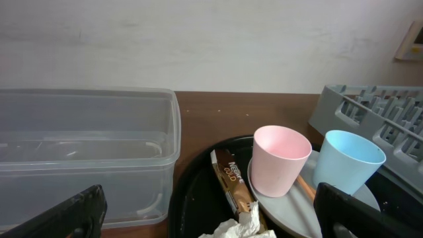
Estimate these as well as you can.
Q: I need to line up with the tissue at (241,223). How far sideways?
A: right by 1.2in
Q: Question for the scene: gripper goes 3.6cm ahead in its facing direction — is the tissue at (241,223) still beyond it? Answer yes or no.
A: yes
